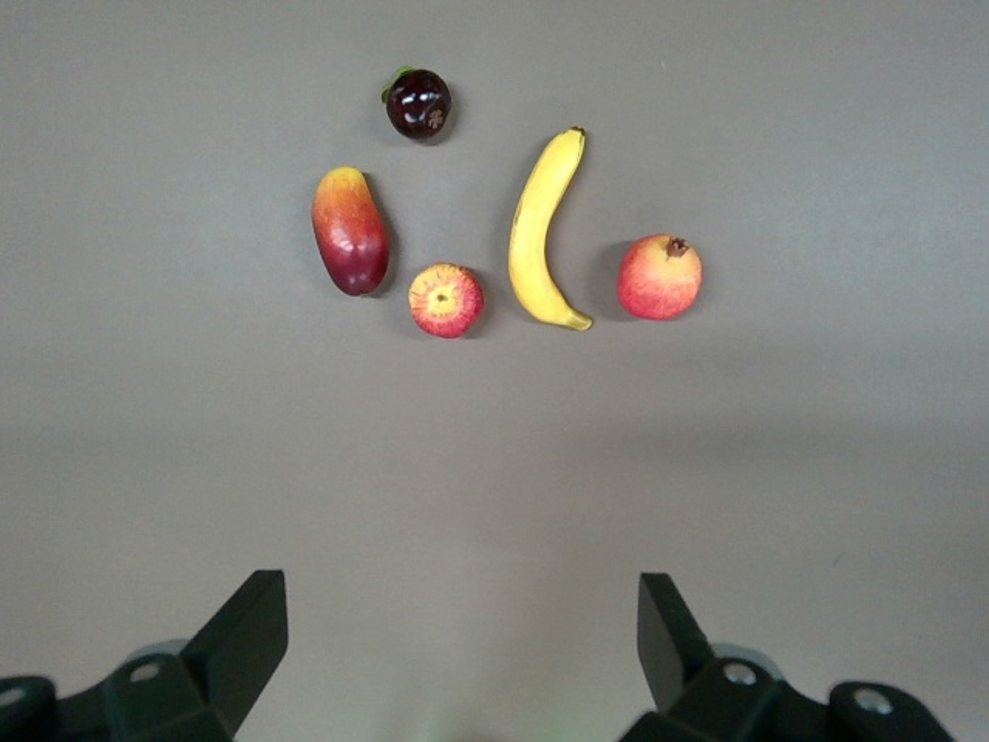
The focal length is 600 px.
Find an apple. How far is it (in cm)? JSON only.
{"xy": [660, 271], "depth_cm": 53.0}
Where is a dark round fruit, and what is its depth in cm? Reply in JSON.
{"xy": [418, 99], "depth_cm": 54.2}
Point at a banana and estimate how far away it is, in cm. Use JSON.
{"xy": [536, 292], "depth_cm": 57.8}
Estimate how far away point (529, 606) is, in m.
0.674
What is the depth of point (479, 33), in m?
0.575
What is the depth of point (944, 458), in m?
0.617
